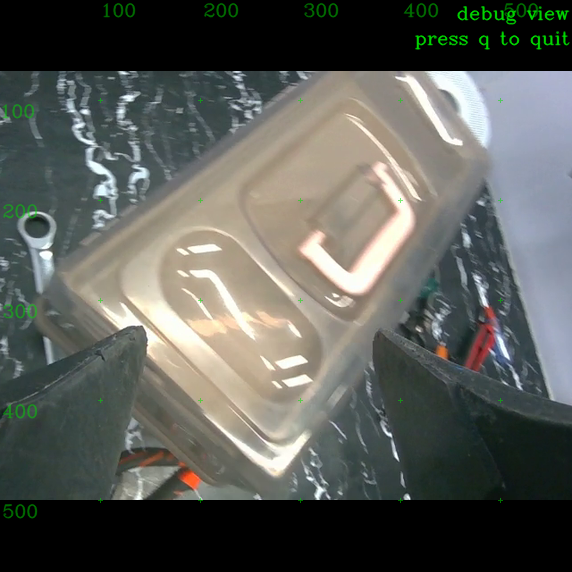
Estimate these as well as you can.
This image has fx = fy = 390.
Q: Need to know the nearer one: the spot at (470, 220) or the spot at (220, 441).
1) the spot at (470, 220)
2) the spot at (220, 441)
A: 2)
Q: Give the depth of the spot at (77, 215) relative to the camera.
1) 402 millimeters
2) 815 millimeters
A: 1)
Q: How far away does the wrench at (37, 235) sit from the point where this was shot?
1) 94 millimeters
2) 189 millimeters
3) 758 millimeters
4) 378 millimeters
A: 4)
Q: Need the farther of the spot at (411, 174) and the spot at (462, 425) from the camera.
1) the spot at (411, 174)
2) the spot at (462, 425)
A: 1)
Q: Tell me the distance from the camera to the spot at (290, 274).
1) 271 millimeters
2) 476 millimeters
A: 1)
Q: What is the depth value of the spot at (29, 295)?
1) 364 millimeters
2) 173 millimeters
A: 1)
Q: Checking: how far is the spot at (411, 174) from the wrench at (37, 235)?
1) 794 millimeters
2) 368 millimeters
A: 2)
